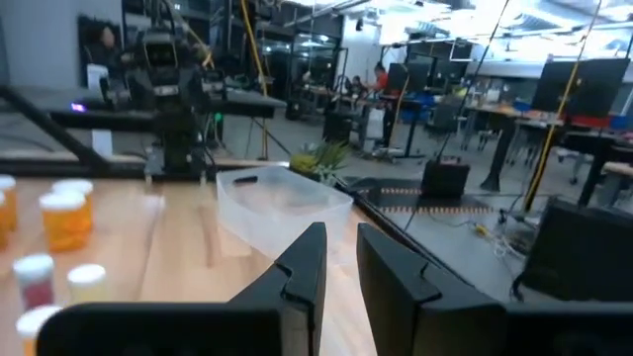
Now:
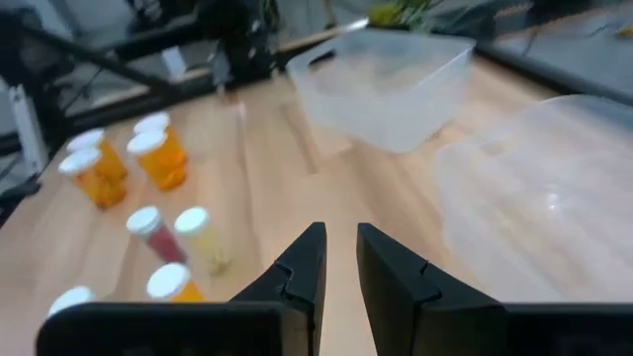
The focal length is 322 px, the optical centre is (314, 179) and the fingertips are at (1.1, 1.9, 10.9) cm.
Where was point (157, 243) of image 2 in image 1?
[34, 294]
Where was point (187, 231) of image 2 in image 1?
[79, 283]
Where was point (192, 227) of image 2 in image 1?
[88, 280]
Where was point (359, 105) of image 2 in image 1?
[264, 220]
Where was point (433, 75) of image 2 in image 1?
[323, 212]
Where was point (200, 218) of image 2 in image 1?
[98, 273]
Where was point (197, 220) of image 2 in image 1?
[94, 275]
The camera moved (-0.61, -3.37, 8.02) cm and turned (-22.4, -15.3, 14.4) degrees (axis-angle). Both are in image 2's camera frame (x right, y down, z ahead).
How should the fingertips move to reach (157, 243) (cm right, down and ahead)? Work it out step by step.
In image 1: (34, 294)
Lens distortion: small
Without the rotation = (34, 294) rotated by (22.4, 15.3, -14.4) degrees = (187, 199)
Disparity in y = 199 - 243 = -44 px
Pixels from centre = 199 - 179 = 20 px
Depth = (focal length * move down - pixels from centre * move ahead) / disparity = (322 * (-3.37) - 20 * 8.02) / (-44) = (-1085.14 - 160.4) / (-44) = -1245.54 / (-44) = 28.3 cm
Right of the camera = (x - centre x) * depth / focal length = (157 - 314) * 28.3 / 322 = -13.8 cm
Down from the camera = (y - centre y) * depth / focal length = (243 - 179) * 28.3 / 322 = 5.6 cm
Offset = (right, down, depth) - fingertips = (-13.8, 5.6, 28.3) - (1.1, 1.9, 10.9) = (-14.9, 3.7, 17.4) cm
Between the fingers? no
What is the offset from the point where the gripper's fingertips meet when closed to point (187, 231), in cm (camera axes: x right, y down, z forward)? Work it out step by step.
In image 1: (79, 283)
Lens distortion: small
Without the rotation = (79, 283) rotated by (22.4, 15.3, -14.4) degrees = (213, 185)
Disparity in y = 185 - 231 = -46 px
Pixels from centre = 185 - 179 = 6 px
Depth = (focal length * move down - pixels from centre * move ahead) / disparity = (322 * (-3.37) - 6 * 8.02) / (-46) = (-1085.14 - 48.12) / (-46) = -1133.26 / (-46) = 24.6 cm
Right of the camera = (x - centre x) * depth / focal length = (187 - 314) * 24.6 / 322 = -9.7 cm
Down from the camera = (y - centre y) * depth / focal length = (231 - 179) * 24.6 / 322 = 4.0 cm
Offset = (right, down, depth) - fingertips = (-9.7, 4.0, 24.6) - (1.1, 1.9, 10.9) = (-10.8, 2.1, 13.7) cm
Between the fingers? no
